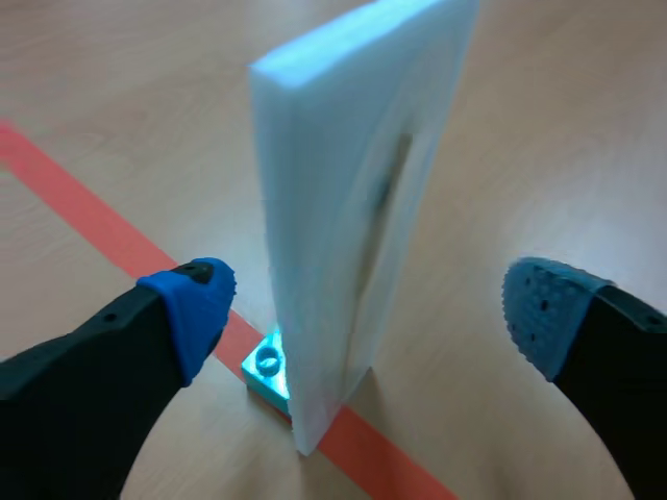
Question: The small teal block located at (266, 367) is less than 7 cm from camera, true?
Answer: no

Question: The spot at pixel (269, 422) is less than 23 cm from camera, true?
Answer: yes

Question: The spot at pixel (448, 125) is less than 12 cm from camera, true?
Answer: no

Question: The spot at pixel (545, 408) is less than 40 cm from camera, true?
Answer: yes

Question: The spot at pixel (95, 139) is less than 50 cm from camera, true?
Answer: yes

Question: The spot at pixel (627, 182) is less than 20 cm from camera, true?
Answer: no

